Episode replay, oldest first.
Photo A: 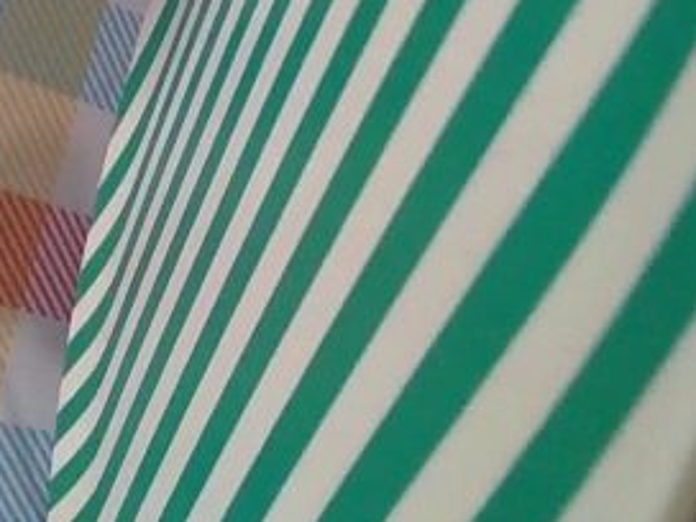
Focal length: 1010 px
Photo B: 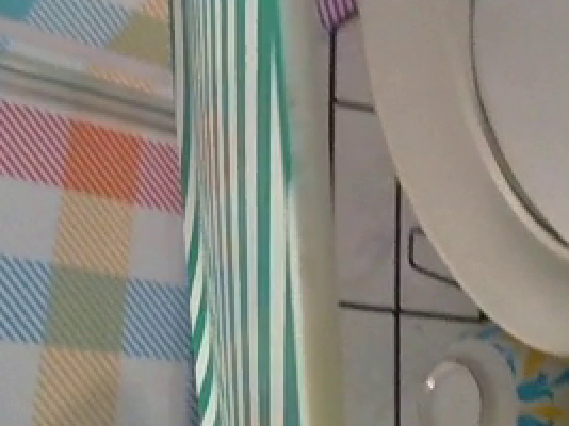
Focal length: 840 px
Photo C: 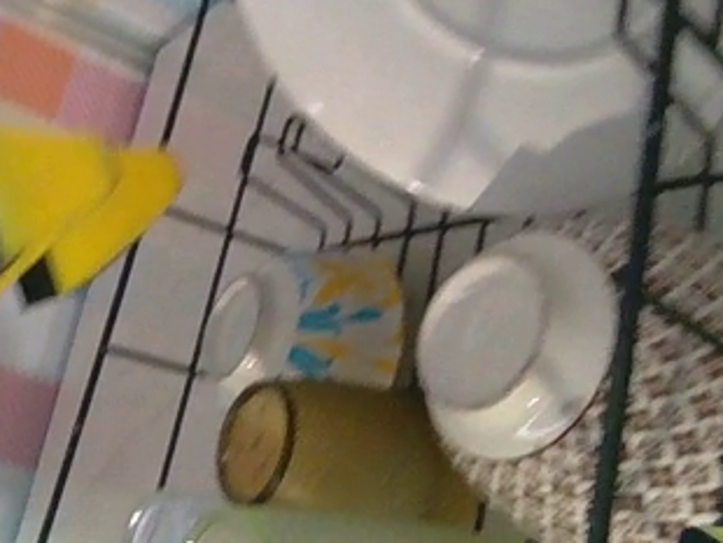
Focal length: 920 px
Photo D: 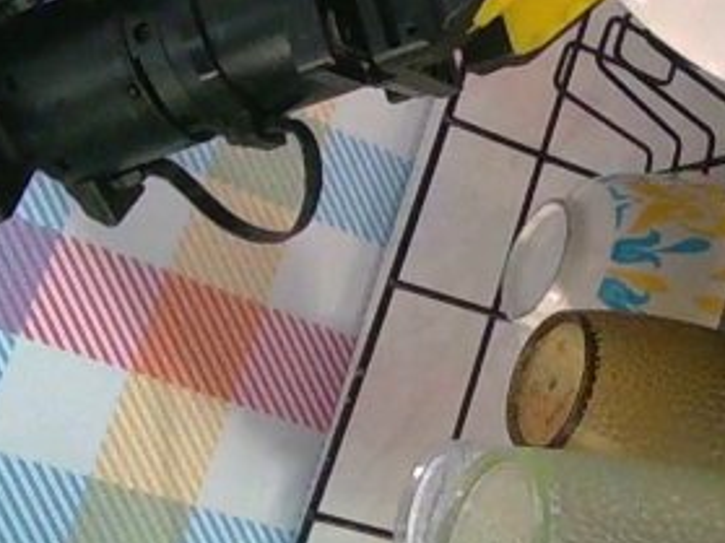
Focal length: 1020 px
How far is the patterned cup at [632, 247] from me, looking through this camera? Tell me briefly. 381 millimeters.
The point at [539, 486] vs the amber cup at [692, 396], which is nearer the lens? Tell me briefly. That's the point at [539, 486].
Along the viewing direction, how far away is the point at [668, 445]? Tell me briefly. Around 300 millimeters.
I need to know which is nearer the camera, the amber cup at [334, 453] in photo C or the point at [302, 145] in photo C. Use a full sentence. The amber cup at [334, 453] in photo C is nearer the lens.
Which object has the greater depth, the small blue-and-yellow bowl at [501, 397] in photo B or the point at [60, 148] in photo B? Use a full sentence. The point at [60, 148] in photo B is the farther one.
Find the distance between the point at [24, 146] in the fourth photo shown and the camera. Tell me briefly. It's roughly 312 millimeters from the lens.
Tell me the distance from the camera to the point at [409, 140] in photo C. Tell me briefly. I'd estimate 312 millimeters.
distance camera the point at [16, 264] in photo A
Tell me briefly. The depth is 765 millimeters.
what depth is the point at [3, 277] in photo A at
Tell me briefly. 757 millimeters, roughly.
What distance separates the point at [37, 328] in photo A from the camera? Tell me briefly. Roughly 780 millimeters.
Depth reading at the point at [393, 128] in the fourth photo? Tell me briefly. Its depth is about 967 millimeters.
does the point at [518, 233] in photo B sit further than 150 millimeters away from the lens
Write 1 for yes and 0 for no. 1
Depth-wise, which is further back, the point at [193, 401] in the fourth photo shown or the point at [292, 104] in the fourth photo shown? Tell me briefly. It's the point at [193, 401] in the fourth photo shown.
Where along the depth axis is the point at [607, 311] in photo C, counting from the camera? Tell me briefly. 276 millimeters or so.
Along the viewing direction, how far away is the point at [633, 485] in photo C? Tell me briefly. About 276 millimeters from the camera.
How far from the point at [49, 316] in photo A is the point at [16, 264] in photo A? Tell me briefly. Close to 51 millimeters.
